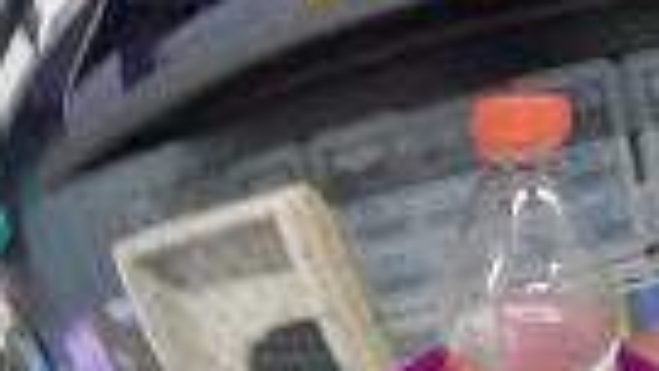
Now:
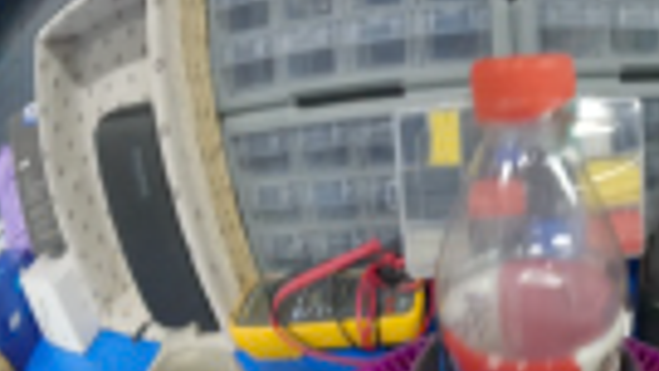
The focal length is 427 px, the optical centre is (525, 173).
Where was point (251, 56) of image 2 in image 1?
[402, 270]
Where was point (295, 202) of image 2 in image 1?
out of view
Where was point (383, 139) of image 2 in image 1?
hidden
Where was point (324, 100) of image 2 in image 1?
hidden
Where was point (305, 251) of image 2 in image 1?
out of view
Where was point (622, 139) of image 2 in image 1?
out of view
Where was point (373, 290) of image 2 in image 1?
out of view
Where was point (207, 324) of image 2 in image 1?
out of view
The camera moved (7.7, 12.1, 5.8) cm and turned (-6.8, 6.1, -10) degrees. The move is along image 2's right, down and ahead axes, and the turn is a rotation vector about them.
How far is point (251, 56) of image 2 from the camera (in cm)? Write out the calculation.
Same point in image 1: (402, 270)
Lens distortion: too large to triangulate
Depth by eye ≈ 30.5 cm
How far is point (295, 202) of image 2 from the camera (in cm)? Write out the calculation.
Same point in image 1: out of view, so can't triangulate
Depth by eye ≈ 35.2 cm
